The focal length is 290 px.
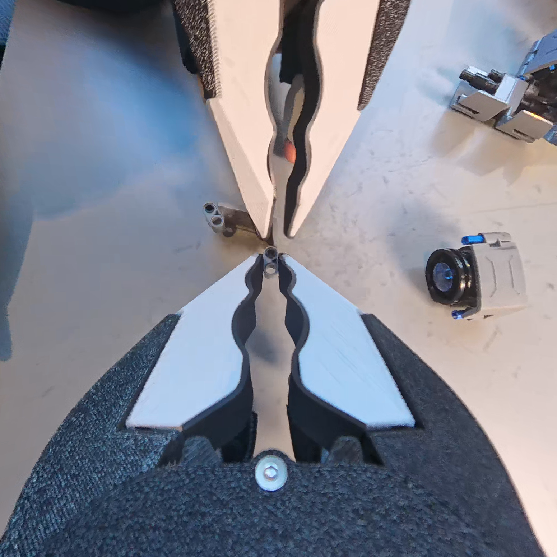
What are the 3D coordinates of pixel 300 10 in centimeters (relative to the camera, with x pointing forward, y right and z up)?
(12.7, 0.9, 11.5)

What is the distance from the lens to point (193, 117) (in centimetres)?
18.9

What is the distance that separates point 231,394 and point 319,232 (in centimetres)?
12.7

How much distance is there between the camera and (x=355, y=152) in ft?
0.621

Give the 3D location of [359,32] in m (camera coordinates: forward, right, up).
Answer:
(0.114, 0.031, 0.095)

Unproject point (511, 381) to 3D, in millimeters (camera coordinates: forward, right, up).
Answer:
(162, 130, -58)

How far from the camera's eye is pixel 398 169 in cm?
18.8

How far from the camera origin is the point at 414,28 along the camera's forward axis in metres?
0.211

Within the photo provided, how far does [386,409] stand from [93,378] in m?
0.155

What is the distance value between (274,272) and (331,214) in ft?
0.172

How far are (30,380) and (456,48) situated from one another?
342 mm

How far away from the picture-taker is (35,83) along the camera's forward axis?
0.622 feet

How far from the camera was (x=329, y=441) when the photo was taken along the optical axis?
2.80 inches

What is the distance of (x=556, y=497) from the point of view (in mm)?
150

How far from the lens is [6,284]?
0.533ft

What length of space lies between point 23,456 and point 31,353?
0.052 metres

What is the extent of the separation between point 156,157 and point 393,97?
0.162 m

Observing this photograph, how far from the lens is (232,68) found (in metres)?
0.107
